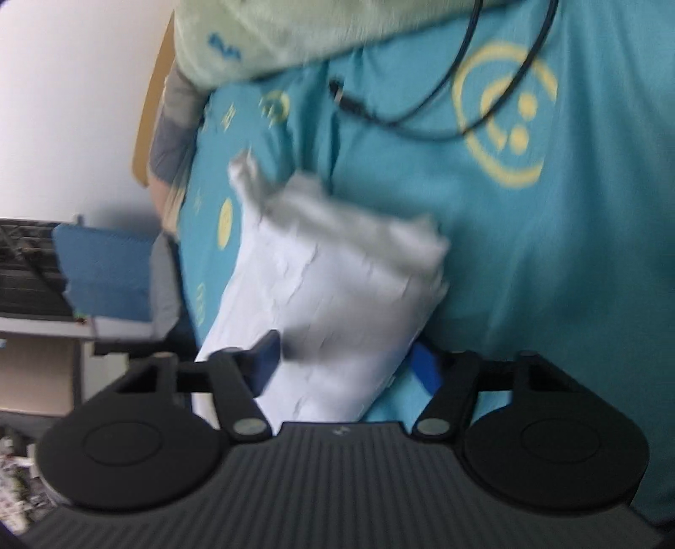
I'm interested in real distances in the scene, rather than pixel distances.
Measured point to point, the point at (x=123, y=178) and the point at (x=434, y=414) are 138.7 cm apart.
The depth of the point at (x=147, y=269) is 114.7 cm.
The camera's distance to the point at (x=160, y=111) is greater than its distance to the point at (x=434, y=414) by 58.4 cm.
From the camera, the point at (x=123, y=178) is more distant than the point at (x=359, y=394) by 87.5 cm.
